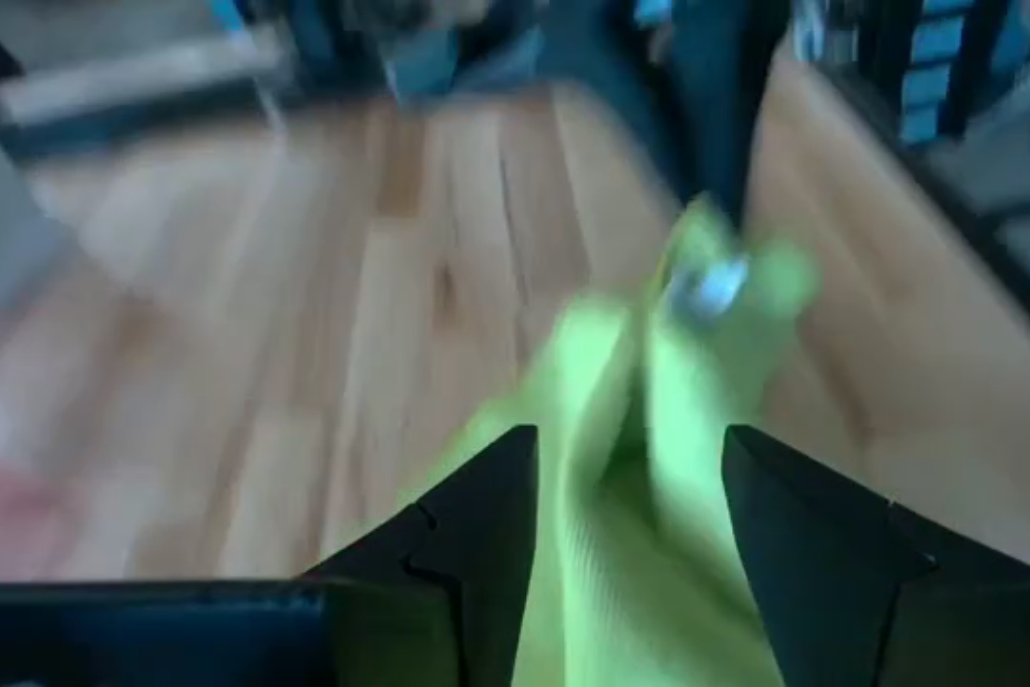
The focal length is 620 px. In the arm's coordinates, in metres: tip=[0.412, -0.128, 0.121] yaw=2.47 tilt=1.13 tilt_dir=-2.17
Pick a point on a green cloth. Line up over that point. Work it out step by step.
Green cloth: pixel (626, 449)
Where the gripper would land: (679, 677)
Error right in the image ≈ -0.010 m
Error up in the image ≈ 0.065 m
Image right, in the arm's axes = (cos(yaw), sin(yaw)) = (cos(2.47), sin(2.47)) = (-0.783, 0.622)
Image up, in the arm's axes = (-sin(yaw), cos(yaw)) = (-0.622, -0.783)
Move = error right × image right + error up × image up = -0.010 × (-0.783, 0.622) + 0.065 × (-0.622, -0.783) = (-0.033, -0.057) m
Target = tip + move = (0.412, -0.128) + (-0.033, -0.057) = (0.379, -0.185) m
Length of the move = √((-0.033)² + (-0.057)²) = 0.066 m
Lined up already (within 0.02 m)? 0.066 ≥ 0.02, so no
